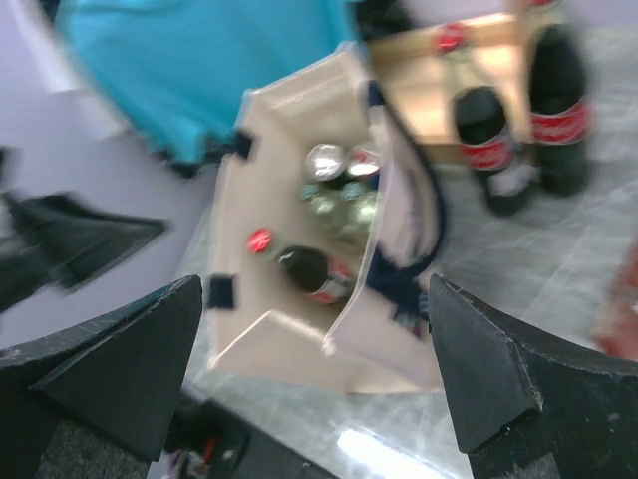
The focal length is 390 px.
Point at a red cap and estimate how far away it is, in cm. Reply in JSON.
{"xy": [451, 35], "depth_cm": 31.3}
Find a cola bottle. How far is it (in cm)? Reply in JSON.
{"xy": [490, 149], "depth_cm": 39.7}
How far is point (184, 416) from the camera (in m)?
0.596
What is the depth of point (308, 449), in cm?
53.8
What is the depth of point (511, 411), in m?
0.080
